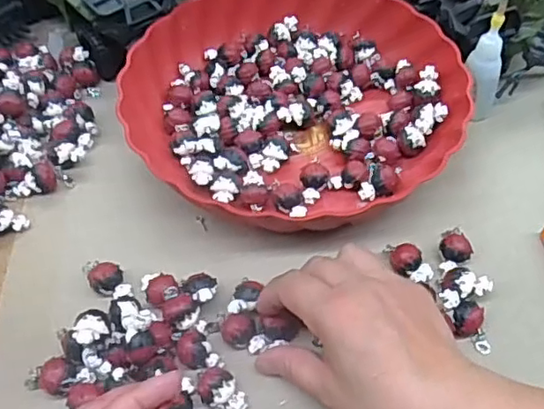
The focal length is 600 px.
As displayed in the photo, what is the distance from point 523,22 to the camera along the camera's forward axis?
460mm

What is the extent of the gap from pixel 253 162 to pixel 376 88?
0.416ft

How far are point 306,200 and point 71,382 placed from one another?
0.19 m

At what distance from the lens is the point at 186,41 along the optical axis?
500 mm

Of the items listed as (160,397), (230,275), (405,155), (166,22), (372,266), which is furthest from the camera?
(166,22)

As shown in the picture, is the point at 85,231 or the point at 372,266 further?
the point at 85,231

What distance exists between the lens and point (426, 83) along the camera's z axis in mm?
451

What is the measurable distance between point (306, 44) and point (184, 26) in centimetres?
10.1

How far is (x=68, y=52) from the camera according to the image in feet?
1.66

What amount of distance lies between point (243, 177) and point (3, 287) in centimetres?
17.2

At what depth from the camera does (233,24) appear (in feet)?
1.69

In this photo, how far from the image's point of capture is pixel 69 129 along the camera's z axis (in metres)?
0.46

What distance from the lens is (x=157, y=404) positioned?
10.53 inches

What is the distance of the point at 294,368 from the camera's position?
31.9cm

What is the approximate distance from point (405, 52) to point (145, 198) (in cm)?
23.6

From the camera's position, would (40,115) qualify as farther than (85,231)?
Yes

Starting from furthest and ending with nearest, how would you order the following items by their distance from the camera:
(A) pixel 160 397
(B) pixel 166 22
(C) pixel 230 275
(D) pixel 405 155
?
1. (B) pixel 166 22
2. (D) pixel 405 155
3. (C) pixel 230 275
4. (A) pixel 160 397

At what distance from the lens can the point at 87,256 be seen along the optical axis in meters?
0.40

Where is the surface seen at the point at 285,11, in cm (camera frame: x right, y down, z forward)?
(1.2, -16.5, 51.8)

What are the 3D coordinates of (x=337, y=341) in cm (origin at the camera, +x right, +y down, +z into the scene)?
(3.1, 6.6, 28.2)

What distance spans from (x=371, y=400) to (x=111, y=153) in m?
0.28

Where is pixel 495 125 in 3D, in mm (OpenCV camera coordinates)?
(176, -61, 461)

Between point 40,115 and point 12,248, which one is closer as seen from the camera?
point 12,248
